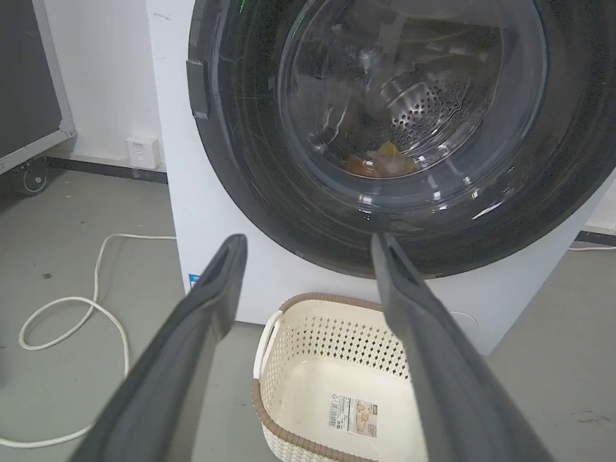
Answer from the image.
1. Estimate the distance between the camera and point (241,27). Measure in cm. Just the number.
32.4
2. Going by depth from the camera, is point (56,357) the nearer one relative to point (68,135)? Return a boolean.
True
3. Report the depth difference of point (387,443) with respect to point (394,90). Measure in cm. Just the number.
9.9
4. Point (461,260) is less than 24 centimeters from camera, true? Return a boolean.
False
